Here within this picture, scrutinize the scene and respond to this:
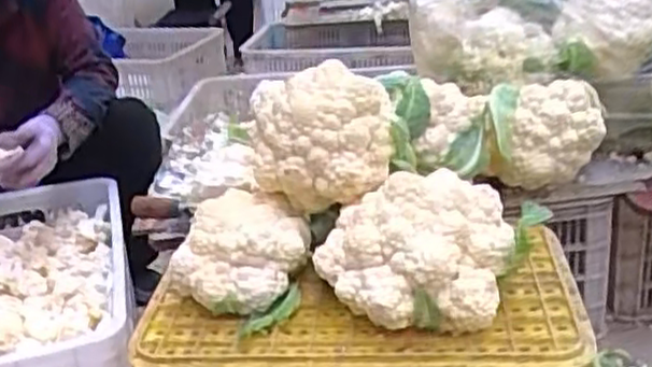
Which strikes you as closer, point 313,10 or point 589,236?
point 589,236

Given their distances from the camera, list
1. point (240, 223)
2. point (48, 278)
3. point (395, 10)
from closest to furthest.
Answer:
point (240, 223) → point (48, 278) → point (395, 10)

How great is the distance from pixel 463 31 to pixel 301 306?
62.7 centimetres

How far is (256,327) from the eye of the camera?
2.992ft

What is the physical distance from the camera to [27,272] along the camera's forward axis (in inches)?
46.93

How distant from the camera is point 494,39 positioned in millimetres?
1277

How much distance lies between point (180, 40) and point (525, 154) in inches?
59.44

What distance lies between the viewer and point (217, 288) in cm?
92.1

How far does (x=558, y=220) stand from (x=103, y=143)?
752 millimetres

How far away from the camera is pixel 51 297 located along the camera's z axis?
115.2 centimetres

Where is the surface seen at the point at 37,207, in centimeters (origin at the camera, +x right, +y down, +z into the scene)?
(-50.3, 4.1, 136.7)

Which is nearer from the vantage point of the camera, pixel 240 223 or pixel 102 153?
pixel 240 223

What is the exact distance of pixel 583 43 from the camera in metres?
1.20

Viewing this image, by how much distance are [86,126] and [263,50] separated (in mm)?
947

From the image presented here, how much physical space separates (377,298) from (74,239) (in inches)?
25.09

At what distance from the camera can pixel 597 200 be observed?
4.103 ft

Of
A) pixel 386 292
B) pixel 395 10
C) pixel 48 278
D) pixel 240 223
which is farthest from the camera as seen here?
pixel 395 10

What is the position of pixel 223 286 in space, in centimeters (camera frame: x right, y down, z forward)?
(-12.0, 12.0, 92.5)

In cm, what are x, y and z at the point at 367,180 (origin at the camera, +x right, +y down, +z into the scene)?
(4.9, -0.4, 95.7)

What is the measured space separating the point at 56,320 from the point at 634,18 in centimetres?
93.5

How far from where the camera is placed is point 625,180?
50.66 inches

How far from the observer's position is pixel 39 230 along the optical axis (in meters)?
1.33

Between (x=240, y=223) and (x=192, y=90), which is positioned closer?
(x=240, y=223)
